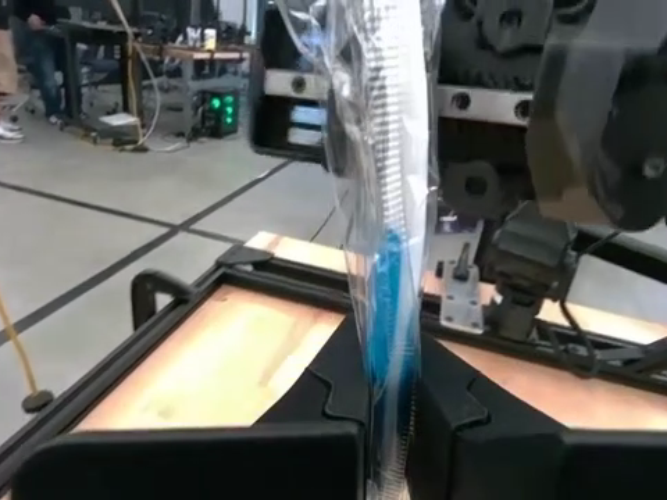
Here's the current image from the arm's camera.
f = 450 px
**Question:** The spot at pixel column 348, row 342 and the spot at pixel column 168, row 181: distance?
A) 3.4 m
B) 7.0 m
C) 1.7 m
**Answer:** A)

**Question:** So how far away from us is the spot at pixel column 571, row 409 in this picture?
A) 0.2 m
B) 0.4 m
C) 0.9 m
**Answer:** B)

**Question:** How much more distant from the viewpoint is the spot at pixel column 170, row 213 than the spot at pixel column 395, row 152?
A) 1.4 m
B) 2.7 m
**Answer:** B)

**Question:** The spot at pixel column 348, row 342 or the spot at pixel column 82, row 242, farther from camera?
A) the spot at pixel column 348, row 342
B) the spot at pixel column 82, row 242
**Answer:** B)

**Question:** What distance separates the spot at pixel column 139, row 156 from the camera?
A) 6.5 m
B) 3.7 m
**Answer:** B)

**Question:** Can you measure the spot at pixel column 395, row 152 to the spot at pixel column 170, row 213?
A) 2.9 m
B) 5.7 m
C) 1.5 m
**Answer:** A)

